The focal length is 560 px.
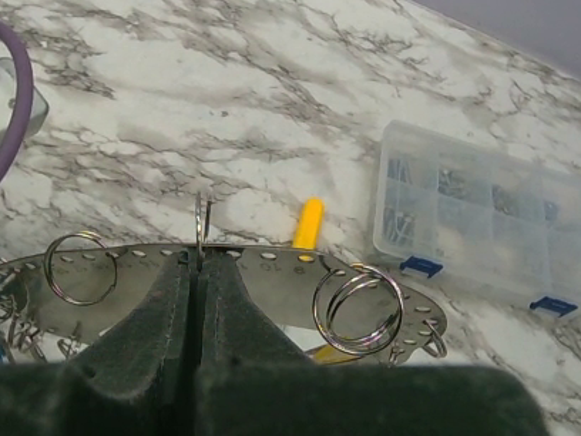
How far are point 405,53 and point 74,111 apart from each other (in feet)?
1.219

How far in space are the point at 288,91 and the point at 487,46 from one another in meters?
0.283

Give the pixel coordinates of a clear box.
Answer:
[489,217]

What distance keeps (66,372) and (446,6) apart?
0.741 m

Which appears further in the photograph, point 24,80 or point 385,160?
point 385,160

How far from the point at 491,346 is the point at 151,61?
40.1cm

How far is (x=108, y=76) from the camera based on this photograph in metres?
0.507

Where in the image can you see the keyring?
[207,222]

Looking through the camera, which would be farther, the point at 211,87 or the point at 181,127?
the point at 211,87

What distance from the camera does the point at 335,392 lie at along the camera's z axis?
33mm

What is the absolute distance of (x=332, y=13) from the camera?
25.18 inches

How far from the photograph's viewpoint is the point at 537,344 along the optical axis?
0.505 m

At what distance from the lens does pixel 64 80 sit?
0.491m

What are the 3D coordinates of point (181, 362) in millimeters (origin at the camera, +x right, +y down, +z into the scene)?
(-15, 20, 78)

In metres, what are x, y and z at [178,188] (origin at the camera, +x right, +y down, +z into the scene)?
(-0.096, -0.025, 0.472)

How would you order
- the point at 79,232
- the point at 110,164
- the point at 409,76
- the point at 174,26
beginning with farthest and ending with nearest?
the point at 409,76 > the point at 174,26 > the point at 110,164 > the point at 79,232

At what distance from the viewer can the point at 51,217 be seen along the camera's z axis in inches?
16.79

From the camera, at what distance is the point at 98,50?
51.8 centimetres

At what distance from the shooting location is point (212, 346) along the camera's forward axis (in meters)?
0.083
